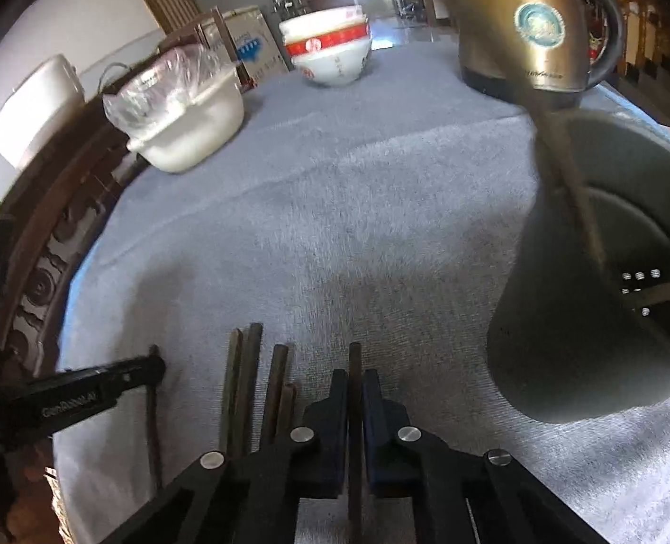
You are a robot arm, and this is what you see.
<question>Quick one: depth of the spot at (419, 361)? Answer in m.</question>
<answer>Looks like 0.127 m.</answer>
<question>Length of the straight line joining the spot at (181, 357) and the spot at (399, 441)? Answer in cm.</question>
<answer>Around 16.5 cm, point to point.</answer>
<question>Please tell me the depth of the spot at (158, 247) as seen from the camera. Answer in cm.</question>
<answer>26.2 cm.</answer>
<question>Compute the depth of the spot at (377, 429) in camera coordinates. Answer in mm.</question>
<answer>About 72 mm from the camera.</answer>
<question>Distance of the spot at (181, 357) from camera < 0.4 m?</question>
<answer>yes</answer>
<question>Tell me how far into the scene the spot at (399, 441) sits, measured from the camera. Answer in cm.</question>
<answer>It's about 6.6 cm away.</answer>
